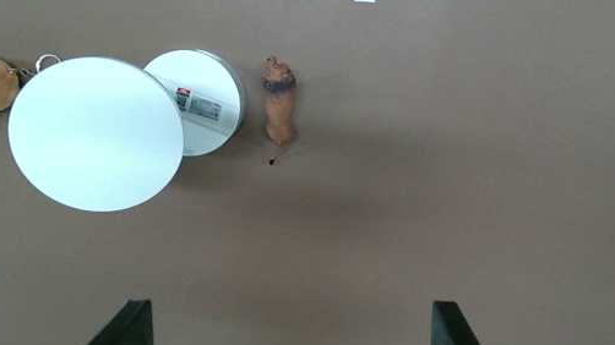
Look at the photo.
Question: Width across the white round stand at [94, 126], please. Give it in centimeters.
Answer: 11.7 cm

